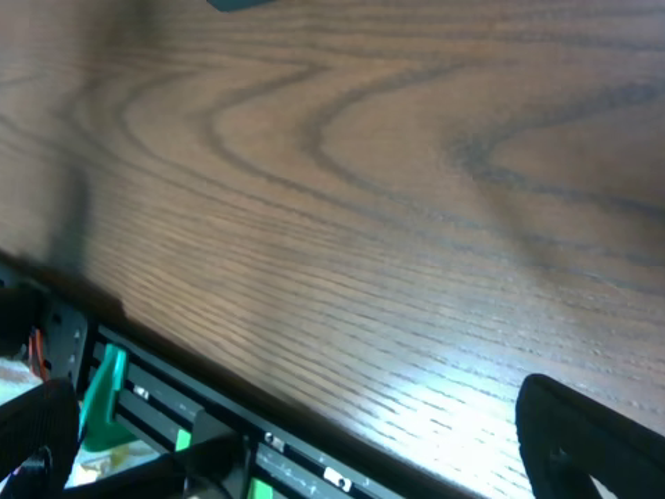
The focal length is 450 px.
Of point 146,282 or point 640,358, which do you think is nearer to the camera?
point 640,358

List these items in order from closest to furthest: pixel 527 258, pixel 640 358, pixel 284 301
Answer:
pixel 640 358 → pixel 527 258 → pixel 284 301

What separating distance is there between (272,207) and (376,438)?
0.147 metres

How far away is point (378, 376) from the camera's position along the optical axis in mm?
239

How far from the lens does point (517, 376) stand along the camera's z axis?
207 millimetres

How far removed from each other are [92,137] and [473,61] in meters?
0.338

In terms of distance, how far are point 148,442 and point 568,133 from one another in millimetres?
306

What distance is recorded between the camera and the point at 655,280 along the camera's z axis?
0.186m

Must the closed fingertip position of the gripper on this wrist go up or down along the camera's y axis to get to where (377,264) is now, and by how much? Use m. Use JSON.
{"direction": "up", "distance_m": 0.027}

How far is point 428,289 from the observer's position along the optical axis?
0.756 feet

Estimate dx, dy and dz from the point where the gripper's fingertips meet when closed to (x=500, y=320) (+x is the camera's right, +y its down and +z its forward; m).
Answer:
(0.085, -0.002, 0.118)

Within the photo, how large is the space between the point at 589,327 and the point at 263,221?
0.600 ft

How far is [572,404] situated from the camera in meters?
0.082

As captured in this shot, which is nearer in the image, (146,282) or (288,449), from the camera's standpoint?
(288,449)

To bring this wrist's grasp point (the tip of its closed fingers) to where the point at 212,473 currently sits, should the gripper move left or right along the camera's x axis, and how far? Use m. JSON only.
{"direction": "left", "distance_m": 0.055}

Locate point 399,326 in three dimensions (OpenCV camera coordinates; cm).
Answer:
(3.4, 4.0, 23.6)

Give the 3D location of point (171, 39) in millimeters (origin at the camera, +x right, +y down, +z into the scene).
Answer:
(-130, -169, 350)

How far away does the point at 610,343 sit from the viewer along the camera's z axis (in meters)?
0.192

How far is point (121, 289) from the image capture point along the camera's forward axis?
356mm

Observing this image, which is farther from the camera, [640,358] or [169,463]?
[169,463]

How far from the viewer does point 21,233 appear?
452 millimetres

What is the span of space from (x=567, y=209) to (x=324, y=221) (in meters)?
0.122

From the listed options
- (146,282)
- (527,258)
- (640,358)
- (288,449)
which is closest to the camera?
(640,358)

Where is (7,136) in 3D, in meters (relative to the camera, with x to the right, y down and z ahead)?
(-0.380, -0.132, 0.489)

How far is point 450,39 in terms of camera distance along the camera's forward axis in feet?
0.772

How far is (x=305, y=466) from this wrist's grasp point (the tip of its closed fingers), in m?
0.163

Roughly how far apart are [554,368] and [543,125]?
10.7 cm
